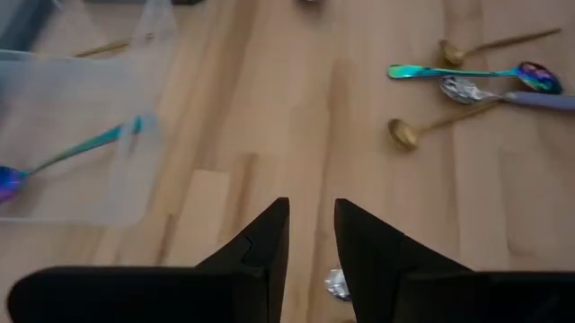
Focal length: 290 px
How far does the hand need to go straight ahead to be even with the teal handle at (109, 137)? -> roughly 19.2 centimetres
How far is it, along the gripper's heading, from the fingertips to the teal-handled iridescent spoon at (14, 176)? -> roughly 15.5 centimetres
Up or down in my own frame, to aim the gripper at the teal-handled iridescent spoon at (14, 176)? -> down
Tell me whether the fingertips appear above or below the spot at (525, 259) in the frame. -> above
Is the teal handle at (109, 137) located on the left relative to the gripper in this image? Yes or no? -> yes
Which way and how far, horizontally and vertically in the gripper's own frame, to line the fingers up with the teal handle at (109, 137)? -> 19.7 centimetres left; 2.1 centimetres down
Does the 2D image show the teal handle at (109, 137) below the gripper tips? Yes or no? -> no
